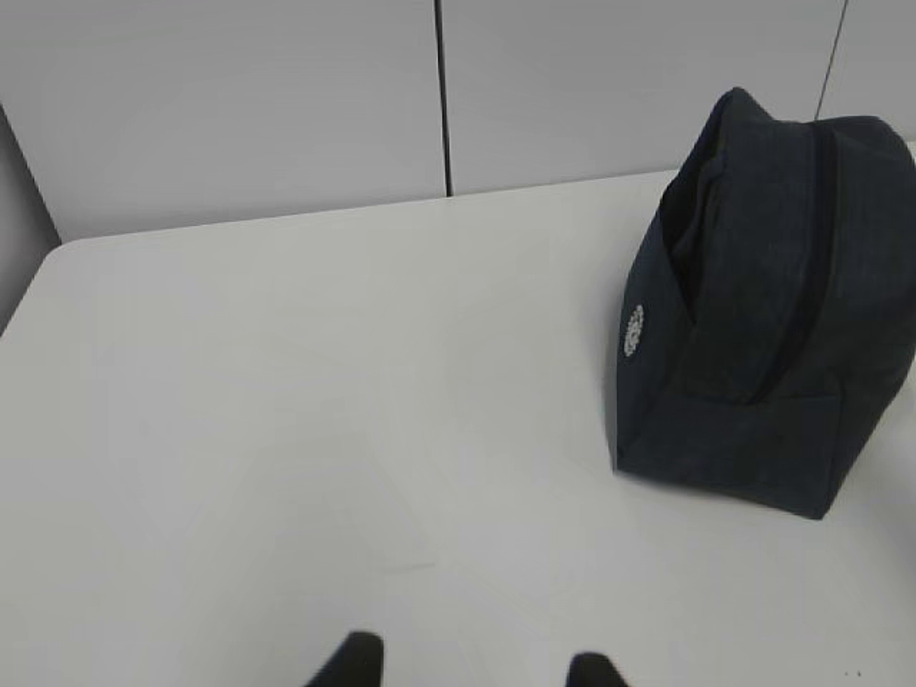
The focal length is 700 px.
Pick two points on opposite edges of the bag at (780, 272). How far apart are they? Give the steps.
Actual span ~ 21.2 cm
Endpoints: (727, 494), (818, 121)
Span in the image = sqrt((818 - 727)**2 + (494 - 121)**2) = 384 px
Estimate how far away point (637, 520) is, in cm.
41.5
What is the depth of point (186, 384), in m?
0.511
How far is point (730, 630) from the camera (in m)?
0.363
